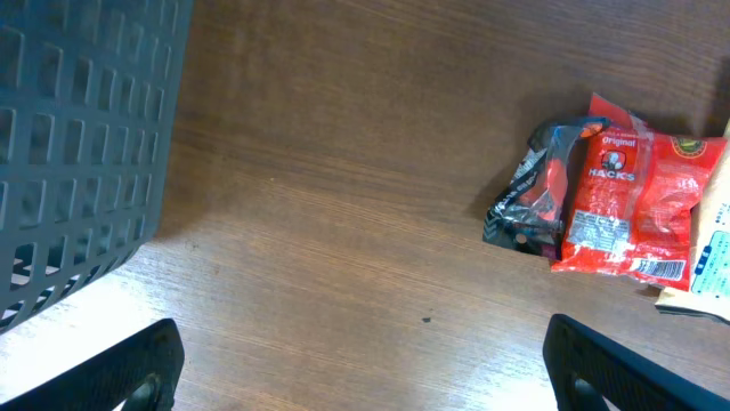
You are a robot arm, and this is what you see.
For the fingers to line up with the grey basket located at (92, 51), the hand should shift 166 mm left.
In the end effector frame, the vertical misalignment between the approach axis and the grey basket is 58 mm up.
Along the camera's viewing axis, the grey basket is 223 mm out.
